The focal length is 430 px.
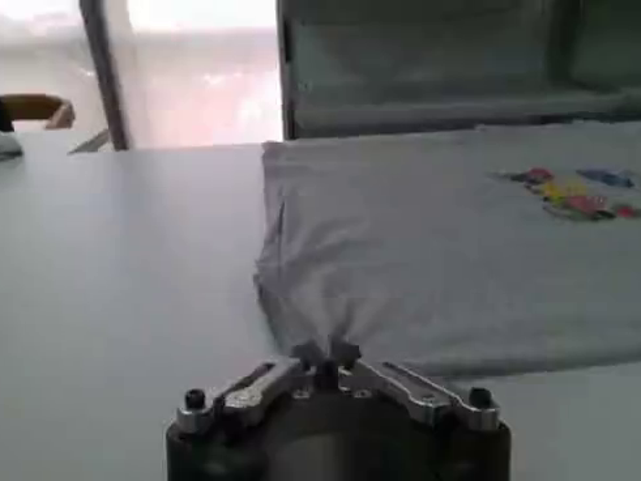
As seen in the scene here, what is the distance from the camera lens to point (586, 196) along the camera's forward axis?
0.436 meters

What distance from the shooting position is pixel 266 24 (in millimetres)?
1563

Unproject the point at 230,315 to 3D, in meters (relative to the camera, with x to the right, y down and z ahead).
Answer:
(-0.059, 0.049, 0.279)

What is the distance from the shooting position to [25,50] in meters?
1.594

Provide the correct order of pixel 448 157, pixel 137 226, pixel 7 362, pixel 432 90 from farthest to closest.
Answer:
pixel 432 90
pixel 448 157
pixel 137 226
pixel 7 362

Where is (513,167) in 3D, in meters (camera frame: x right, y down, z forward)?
(0.229, -0.086, 0.523)

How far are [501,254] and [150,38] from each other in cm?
166.6

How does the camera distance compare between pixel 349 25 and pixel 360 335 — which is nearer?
pixel 360 335

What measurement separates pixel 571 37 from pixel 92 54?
5.553ft

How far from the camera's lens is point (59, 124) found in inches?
50.36

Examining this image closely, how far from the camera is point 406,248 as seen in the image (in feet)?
1.138

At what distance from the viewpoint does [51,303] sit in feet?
0.965

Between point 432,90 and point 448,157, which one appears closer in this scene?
point 448,157

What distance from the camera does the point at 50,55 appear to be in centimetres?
161.0

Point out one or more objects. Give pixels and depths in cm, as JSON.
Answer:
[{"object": "cloth", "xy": [466, 262], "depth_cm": 32.9}]

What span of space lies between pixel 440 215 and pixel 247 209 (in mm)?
187

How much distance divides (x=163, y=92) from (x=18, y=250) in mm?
1481

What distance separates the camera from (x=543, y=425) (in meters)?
0.200
